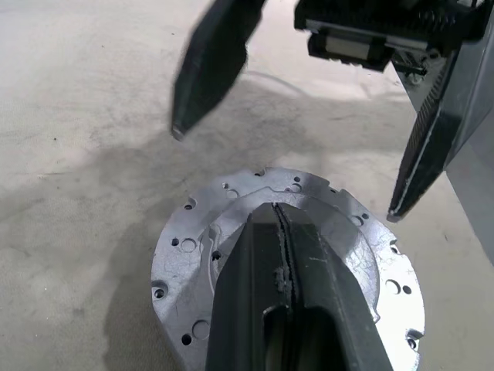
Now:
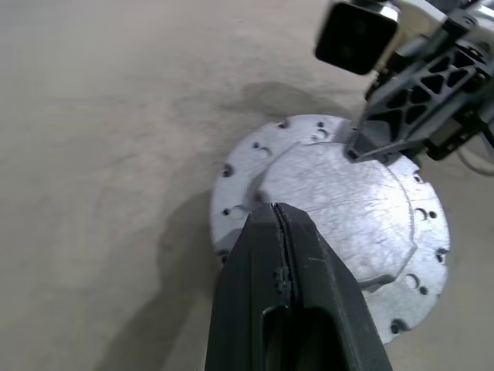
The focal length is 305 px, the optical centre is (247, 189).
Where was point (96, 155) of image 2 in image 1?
[7, 200]
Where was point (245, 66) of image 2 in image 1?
hidden
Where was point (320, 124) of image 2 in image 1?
moved
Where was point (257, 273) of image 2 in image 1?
on the gripper
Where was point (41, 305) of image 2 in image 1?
out of view
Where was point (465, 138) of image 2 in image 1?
moved
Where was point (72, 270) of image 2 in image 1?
out of view
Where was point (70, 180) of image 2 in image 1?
out of view
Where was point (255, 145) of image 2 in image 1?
moved
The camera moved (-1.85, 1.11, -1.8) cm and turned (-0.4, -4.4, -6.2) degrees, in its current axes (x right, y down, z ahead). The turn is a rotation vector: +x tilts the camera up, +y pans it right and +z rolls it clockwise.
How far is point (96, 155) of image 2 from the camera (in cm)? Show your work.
Match in image 1: (7, 200)
Lens distortion: too large to triangulate
Depth ≈ 16.8 cm
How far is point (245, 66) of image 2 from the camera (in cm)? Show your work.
Match in image 1: hidden, so can't triangulate
Depth ≈ 25.7 cm
